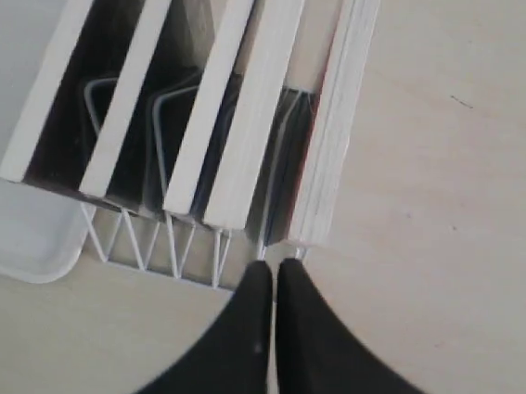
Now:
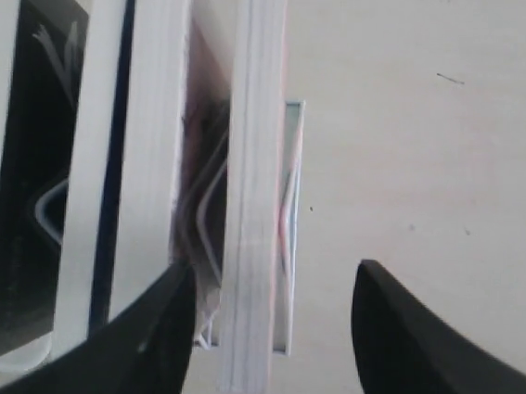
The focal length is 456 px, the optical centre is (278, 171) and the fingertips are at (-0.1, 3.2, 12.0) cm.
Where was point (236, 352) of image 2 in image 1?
[305, 219]
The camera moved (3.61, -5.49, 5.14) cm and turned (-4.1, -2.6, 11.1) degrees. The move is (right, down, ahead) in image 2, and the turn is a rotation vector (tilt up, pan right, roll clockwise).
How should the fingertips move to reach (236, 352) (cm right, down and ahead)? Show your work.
In image 1: (305, 219)
Lens distortion: small
Without the rotation = (305, 219) rotated by (4.1, 2.6, -11.1) degrees = (331, 178)
Disparity in y = 178 - 352 = -174 px
Pixels from centre = 178 - 171 = 7 px
Depth = (focal length * move down - pixels from centre * move ahead) / disparity = (456 * (-5.49) - 7 * 5.14) / (-174) = (-2503.44 - 35.98) / (-174) = -2539.42 / (-174) = 14.6 cm
Right of the camera = (x - centre x) * depth / focal length = (236 - 278) * 14.6 / 456 = -1.3 cm
Down from the camera = (y - centre y) * depth / focal length = (352 - 171) * 14.6 / 456 = 5.8 cm
From the fingertips = (right, down, depth) - fingertips = (-1.3, 5.8, 14.6) - (-0.1, 3.2, 12.0) = (-1.2, 2.6, 2.6) cm
Between the fingers? no
